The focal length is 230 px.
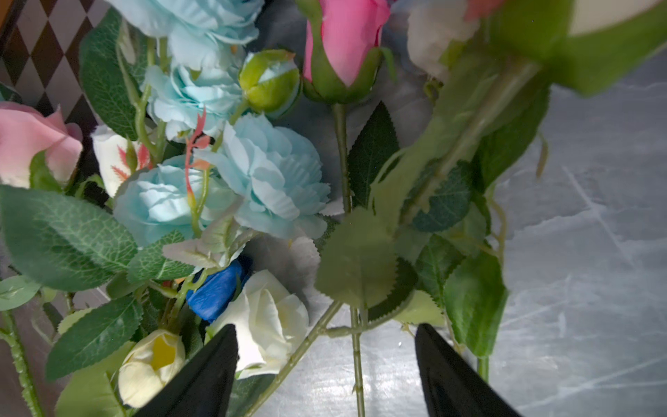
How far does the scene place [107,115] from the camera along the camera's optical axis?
0.123 m

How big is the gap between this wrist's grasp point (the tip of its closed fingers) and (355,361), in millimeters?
70

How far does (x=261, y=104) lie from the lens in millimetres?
107

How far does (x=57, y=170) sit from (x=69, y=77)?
0.073 m

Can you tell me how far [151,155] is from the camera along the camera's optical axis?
13.2 centimetres

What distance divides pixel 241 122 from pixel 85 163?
0.520 feet

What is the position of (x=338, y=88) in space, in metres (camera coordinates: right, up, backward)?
(0.005, 0.047, -0.102)

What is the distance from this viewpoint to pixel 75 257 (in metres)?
0.101

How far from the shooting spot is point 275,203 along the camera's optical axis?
9.9 cm

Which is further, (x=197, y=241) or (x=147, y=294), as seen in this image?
(x=147, y=294)

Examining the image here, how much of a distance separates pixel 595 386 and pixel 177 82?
0.785ft

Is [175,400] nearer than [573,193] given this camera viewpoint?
Yes

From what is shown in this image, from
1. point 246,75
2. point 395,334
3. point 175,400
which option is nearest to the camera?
point 175,400

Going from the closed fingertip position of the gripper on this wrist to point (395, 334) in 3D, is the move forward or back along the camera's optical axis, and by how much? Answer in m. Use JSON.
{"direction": "forward", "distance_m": 0.046}

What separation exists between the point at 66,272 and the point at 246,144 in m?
0.093

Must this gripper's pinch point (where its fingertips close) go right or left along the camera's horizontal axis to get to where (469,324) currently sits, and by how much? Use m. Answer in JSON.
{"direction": "right", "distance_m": 0.064}

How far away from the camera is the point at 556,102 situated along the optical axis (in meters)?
0.112

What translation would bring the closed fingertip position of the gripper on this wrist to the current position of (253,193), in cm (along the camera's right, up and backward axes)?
(-3.1, 5.4, -0.4)

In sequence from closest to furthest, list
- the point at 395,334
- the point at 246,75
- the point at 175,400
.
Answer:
the point at 175,400 < the point at 246,75 < the point at 395,334

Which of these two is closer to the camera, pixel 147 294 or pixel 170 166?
pixel 170 166

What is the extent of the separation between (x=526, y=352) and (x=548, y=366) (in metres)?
0.010

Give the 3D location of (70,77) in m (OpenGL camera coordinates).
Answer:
(-0.193, 0.088, -0.176)

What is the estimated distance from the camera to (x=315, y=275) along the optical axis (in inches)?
6.15

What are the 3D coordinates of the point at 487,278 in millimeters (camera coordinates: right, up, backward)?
(68, -30, -98)

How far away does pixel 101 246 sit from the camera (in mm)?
104

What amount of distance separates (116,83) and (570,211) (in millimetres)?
236

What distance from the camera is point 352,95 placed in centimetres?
10.5
